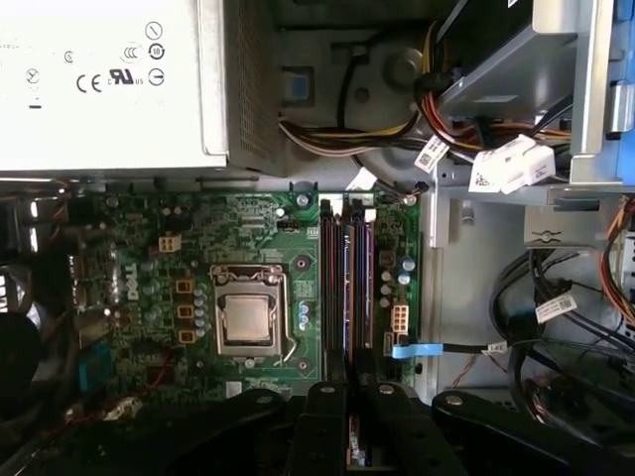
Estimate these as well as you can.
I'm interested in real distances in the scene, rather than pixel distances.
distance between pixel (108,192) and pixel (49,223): 4.6 centimeters.
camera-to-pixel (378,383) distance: 12.5 centimeters.
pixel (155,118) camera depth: 12.2 centimeters.
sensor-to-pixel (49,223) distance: 23.7 centimeters.
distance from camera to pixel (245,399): 10.6 centimeters.
